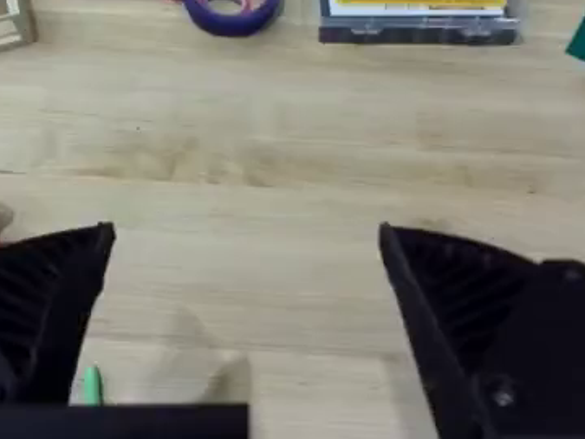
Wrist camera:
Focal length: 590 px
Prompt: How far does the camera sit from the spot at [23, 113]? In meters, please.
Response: 0.519 m

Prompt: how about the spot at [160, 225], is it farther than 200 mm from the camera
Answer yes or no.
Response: yes

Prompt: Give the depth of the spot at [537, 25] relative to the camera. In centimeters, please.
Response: 60.0 cm

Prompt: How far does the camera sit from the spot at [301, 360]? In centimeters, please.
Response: 45.1 cm

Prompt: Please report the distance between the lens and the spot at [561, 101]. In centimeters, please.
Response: 56.3 cm

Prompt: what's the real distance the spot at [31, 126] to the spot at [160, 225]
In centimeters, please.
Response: 15.6 cm

